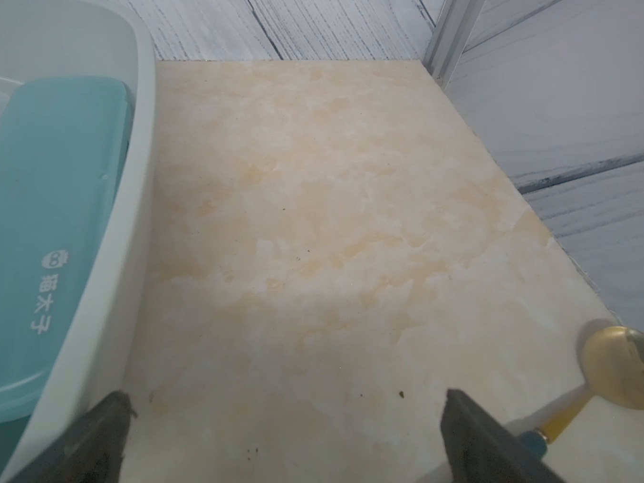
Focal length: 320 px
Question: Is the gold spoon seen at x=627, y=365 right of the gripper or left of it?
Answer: right

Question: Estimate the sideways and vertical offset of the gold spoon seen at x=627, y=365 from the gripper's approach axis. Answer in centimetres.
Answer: 18.6 to the right and 6.1 down

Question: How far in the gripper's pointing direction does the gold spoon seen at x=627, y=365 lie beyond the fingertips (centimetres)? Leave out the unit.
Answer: 6.0

